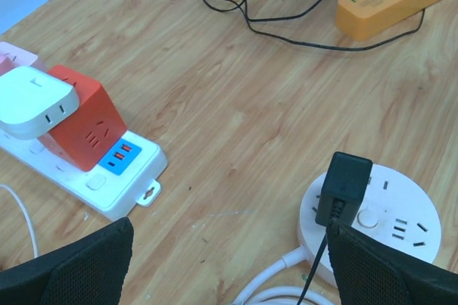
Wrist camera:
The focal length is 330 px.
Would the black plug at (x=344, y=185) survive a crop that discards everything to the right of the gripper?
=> No
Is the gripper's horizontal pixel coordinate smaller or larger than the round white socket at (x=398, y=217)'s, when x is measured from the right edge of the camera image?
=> Larger
